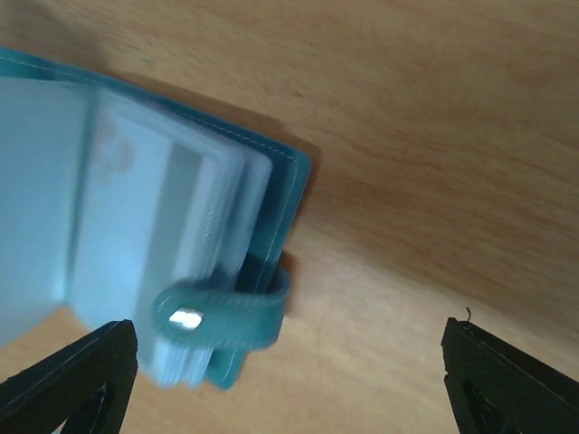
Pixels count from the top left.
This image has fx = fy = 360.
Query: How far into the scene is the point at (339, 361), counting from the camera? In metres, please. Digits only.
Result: 0.129
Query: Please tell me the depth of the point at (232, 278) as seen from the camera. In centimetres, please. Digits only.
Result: 11.7
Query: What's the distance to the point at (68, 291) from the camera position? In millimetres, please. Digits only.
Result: 147
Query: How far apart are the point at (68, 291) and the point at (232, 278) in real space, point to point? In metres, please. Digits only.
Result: 0.080
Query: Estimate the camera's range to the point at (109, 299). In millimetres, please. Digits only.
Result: 135
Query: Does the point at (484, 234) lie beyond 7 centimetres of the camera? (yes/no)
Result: Yes.
